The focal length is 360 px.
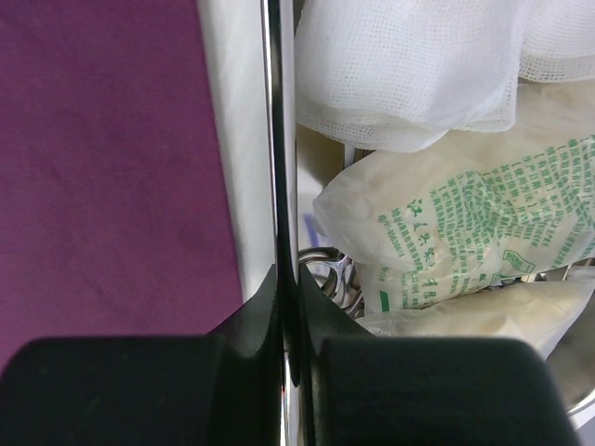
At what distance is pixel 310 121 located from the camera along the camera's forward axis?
0.114 metres

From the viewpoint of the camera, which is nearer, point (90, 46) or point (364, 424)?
point (364, 424)

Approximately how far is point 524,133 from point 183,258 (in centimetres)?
13.9

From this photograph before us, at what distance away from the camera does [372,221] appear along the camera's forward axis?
0.132m

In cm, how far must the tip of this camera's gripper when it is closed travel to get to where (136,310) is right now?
6.7

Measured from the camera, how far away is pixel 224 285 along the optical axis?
151 millimetres

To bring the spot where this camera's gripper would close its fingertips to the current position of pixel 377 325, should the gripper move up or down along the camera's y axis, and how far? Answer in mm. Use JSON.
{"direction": "down", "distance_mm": 22}

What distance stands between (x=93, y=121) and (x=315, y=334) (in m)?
0.090

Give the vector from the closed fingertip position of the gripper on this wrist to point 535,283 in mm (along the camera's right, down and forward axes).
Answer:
(110, 8, 11)

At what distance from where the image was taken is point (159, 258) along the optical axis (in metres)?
0.138

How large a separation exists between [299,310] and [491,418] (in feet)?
0.223

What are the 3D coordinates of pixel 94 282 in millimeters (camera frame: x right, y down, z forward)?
(-77, 23, 138)

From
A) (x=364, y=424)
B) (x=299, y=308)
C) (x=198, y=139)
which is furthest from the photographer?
(x=198, y=139)

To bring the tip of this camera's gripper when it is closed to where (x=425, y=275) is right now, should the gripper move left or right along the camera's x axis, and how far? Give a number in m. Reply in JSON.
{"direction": "right", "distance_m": 0.053}

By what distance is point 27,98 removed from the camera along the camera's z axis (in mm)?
101

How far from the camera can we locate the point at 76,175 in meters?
0.115

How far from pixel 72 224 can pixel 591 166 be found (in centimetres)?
19.2

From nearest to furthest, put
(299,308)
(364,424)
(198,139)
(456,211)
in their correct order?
(364,424)
(299,308)
(198,139)
(456,211)

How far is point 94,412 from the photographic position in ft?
0.098

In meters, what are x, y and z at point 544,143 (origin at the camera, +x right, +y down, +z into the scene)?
(0.095, -0.030, 0.135)

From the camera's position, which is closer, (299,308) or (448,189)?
(299,308)

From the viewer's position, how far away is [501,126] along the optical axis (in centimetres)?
12.1

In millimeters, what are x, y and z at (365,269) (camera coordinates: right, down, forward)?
(28, 19, 141)

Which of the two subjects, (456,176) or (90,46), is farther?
(456,176)

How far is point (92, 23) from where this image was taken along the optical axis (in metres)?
0.094

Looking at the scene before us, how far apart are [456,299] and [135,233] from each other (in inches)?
5.21
